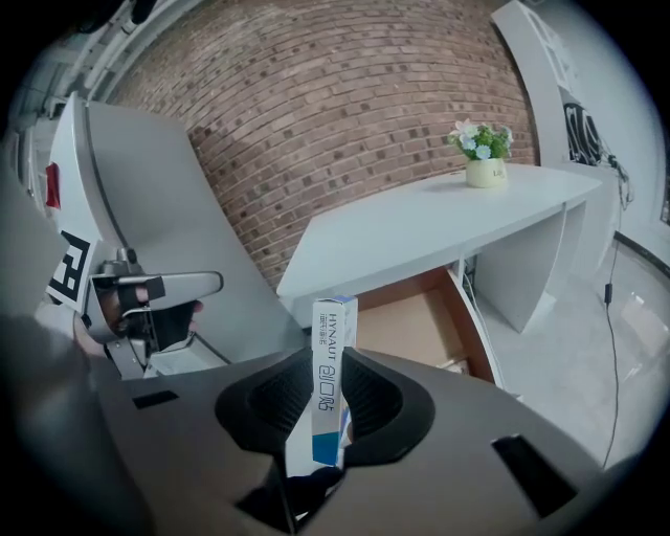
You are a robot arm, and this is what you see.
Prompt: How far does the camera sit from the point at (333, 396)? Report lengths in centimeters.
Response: 9.6 centimeters

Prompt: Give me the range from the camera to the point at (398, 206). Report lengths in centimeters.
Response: 41.6 centimeters

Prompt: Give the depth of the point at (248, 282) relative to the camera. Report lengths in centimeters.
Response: 70.4 centimeters

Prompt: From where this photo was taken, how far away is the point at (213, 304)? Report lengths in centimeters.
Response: 47.0 centimeters

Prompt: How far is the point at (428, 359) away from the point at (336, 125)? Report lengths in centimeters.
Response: 90.3 centimeters

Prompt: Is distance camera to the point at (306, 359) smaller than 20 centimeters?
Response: yep

